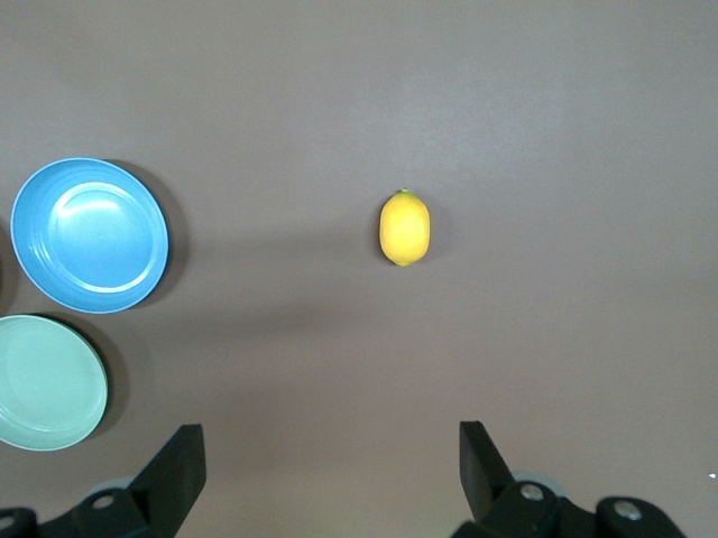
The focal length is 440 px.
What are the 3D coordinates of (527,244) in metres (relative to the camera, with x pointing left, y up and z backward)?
(-0.213, 0.033, -0.555)

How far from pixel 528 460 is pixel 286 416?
0.351 metres

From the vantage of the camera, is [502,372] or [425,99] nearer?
[425,99]

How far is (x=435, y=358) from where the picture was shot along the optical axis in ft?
1.931

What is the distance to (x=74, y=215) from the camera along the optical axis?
54.9cm

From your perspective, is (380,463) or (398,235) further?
(380,463)

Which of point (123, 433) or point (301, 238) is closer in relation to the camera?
point (301, 238)

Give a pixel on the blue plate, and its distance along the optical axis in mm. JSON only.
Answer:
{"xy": [89, 233], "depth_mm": 553}

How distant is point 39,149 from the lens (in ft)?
1.778

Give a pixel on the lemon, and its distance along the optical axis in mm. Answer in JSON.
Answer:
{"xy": [406, 226], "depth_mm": 495}

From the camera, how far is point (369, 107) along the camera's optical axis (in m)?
0.525

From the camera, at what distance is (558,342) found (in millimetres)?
580

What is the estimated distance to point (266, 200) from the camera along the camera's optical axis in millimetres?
550

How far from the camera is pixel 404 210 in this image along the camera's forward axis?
19.59 inches

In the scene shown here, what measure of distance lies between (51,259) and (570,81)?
0.687 metres

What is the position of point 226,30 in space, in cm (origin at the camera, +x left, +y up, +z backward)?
(16.1, 28.5, -51.1)

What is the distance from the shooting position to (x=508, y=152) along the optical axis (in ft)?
1.748

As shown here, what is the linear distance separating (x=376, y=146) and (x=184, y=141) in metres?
0.239

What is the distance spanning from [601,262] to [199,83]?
0.553 meters
